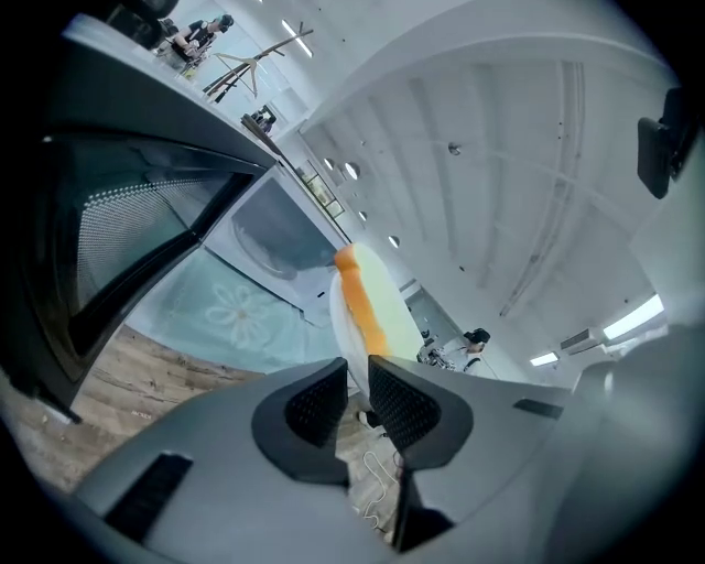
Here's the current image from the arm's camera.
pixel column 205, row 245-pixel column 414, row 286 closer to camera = pixel column 205, row 245
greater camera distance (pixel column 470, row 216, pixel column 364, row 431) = pixel column 470, row 216
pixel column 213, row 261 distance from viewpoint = 29.7 cm
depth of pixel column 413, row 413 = 6.6 cm
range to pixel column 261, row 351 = 28.6 cm
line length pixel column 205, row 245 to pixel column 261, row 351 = 25.4 cm
